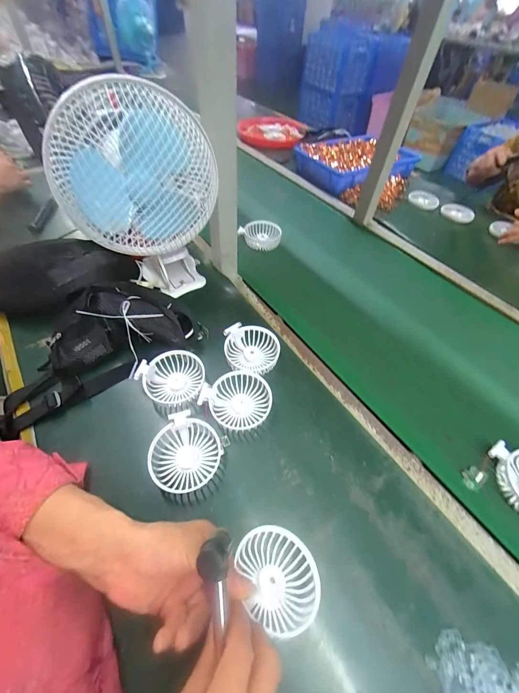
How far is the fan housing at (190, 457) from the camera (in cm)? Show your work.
Edges: (207, 423), (162, 490)
True size ≈ 10.8 cm
Size in the image = √((207 - 162)² + (490 - 423)²) = 81 px
Focal length ≈ 280 px
Depth = focal length · true size / size in the image = 280 · 10.8 / 81 = 37.3 cm
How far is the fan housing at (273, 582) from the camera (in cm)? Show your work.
Edges: (277, 525), (277, 640)
True size ≈ 12.0 cm
Size in the image = 640 - 525 = 115 px
Depth = focal length · true size / size in the image = 280 · 12.0 / 115 = 29.2 cm
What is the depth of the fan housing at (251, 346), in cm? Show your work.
Edges: (223, 349), (280, 349)
True size ≈ 9.5 cm
Size in the image = 280 - 223 = 57 px
Depth = focal length · true size / size in the image = 280 · 9.5 / 57 = 46.7 cm
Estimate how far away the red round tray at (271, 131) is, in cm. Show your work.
Edges: (236, 132), (306, 132)
True size ≈ 27.9 cm
Size in the image = 306 - 236 = 70 px
Depth = focal length · true size / size in the image = 280 · 27.9 / 70 = 111.6 cm
